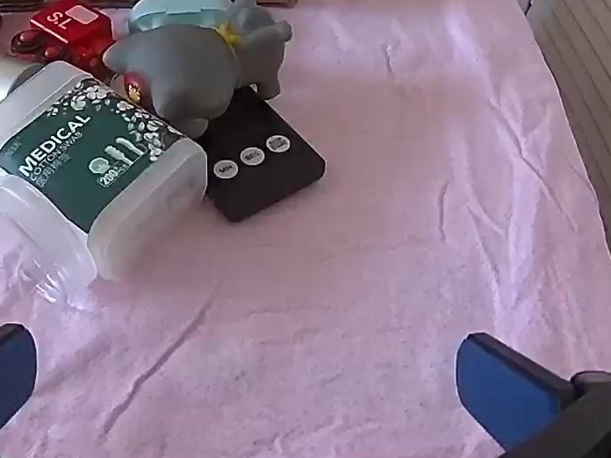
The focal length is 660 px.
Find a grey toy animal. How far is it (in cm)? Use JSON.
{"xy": [184, 74], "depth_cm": 26.8}
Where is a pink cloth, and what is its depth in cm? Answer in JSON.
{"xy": [277, 363], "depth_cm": 23.7}
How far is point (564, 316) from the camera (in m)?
0.246
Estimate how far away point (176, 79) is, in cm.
26.6
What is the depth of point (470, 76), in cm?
34.1
